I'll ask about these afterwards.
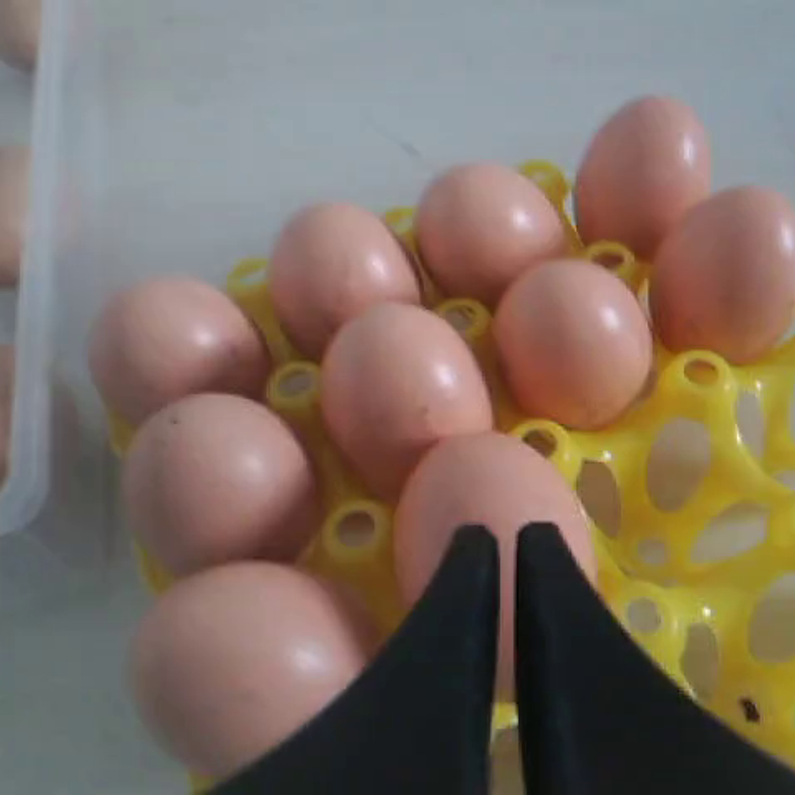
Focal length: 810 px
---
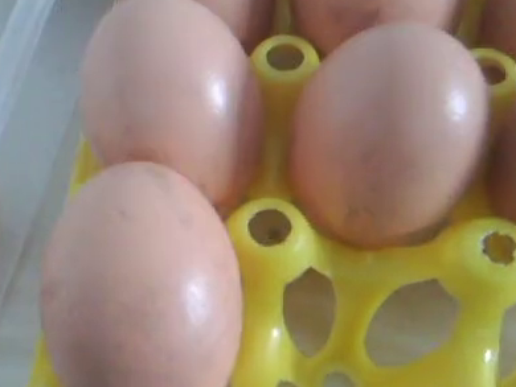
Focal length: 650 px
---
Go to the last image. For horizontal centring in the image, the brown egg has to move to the left.
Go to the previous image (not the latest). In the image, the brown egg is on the right.
